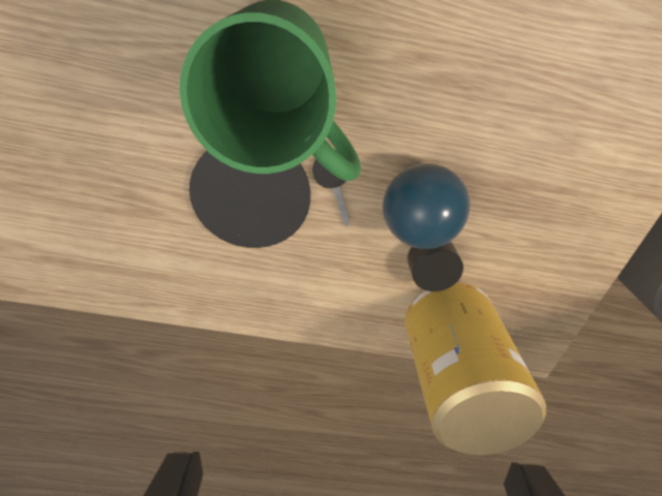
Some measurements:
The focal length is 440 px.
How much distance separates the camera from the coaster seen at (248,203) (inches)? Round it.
Around 12 in.
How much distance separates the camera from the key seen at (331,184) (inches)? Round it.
Around 12 in.
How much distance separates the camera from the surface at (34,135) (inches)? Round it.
Around 11 in.
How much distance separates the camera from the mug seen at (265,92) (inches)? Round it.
Around 11 in.
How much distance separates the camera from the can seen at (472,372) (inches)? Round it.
Around 11 in.
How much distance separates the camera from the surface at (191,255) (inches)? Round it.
Around 14 in.
